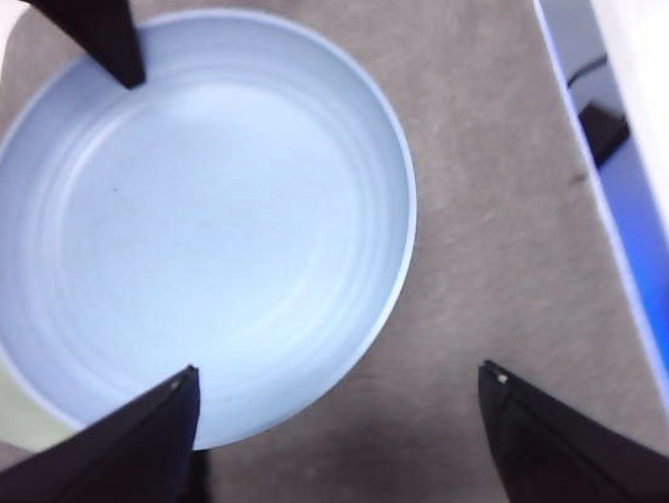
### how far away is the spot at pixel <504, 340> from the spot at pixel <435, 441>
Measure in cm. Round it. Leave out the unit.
8

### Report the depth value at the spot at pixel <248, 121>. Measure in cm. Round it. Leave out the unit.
27

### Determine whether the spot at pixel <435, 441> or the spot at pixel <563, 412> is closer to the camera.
spot at pixel <563, 412>

